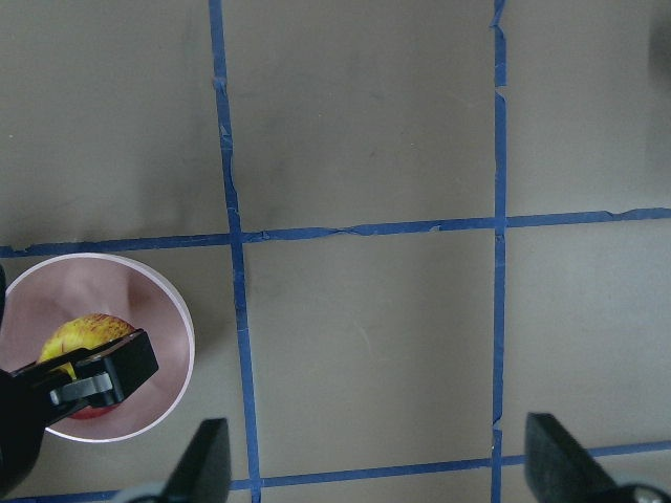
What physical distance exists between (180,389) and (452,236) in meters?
0.26

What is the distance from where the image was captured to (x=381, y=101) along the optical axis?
1.342ft

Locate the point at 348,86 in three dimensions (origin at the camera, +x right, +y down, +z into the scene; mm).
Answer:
(6, -135, 405)

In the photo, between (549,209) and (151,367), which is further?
(549,209)

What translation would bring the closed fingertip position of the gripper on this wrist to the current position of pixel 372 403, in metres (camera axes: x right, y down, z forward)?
(0.018, 0.086, 0.295)

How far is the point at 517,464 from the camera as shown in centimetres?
47.7

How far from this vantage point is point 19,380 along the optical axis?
258 millimetres

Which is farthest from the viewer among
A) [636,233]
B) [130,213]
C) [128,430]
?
[636,233]

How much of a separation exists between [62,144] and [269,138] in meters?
0.17

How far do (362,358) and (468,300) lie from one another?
11.1cm

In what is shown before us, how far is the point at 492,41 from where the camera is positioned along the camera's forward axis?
0.41 metres

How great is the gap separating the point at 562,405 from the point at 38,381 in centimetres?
44.0

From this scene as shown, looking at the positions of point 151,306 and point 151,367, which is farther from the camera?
point 151,306

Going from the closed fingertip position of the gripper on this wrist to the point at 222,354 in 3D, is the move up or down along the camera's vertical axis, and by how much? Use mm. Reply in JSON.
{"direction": "down", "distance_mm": 36}

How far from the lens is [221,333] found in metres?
0.43

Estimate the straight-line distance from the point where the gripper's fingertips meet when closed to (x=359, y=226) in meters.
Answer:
0.28

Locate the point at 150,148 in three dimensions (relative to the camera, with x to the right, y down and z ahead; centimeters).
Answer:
(-15.9, -8.3, 40.2)

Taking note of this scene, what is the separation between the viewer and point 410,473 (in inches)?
18.49

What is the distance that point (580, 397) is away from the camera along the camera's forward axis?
18.48 inches

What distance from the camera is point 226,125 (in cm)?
40.3

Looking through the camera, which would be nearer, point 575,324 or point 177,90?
point 177,90

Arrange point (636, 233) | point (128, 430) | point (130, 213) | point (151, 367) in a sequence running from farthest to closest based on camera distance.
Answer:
point (636, 233) > point (130, 213) > point (128, 430) > point (151, 367)

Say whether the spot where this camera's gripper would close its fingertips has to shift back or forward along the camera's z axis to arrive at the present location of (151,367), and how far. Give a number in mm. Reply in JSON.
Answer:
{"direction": "forward", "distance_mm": 157}

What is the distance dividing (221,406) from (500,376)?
26.2 centimetres

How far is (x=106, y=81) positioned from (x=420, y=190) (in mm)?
275

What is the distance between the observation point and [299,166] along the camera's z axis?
41.3 cm

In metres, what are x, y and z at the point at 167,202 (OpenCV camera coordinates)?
(-0.148, -0.039, 0.411)
